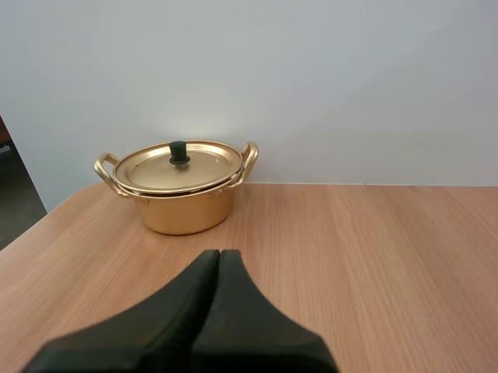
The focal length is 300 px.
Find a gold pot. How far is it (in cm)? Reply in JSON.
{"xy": [183, 195], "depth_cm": 33.8}
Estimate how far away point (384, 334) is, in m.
0.249
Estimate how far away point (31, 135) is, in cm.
50.1
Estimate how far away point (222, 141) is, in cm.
47.9
